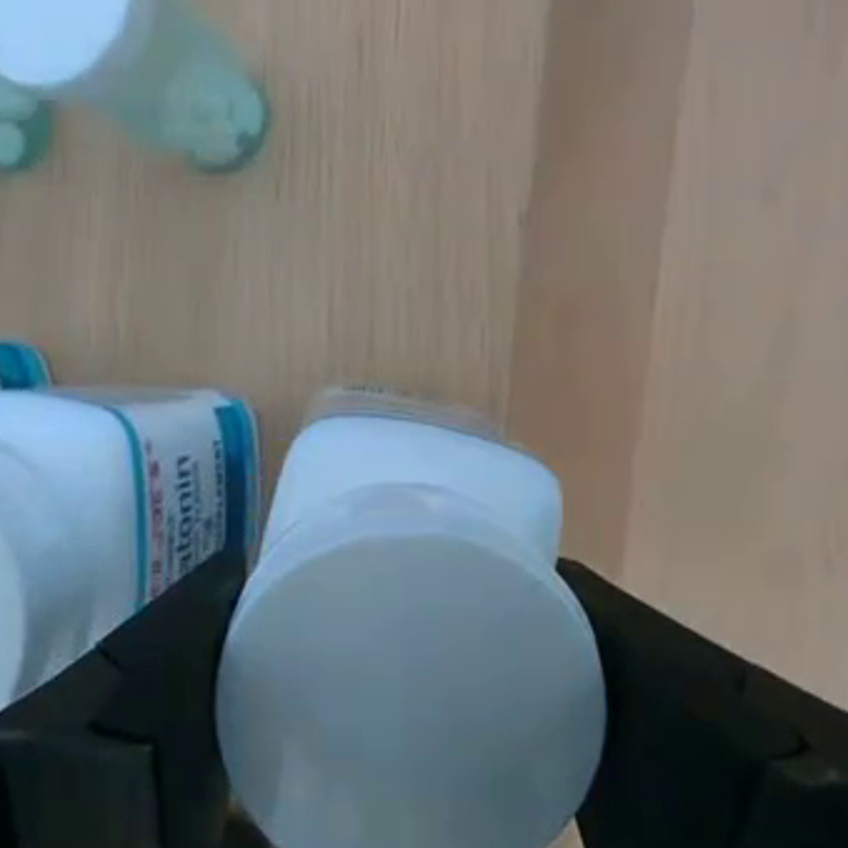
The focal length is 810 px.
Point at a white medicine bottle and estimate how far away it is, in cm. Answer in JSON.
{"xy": [396, 676], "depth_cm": 7.7}
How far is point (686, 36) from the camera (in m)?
0.273
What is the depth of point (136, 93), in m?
0.122
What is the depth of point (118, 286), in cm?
17.5
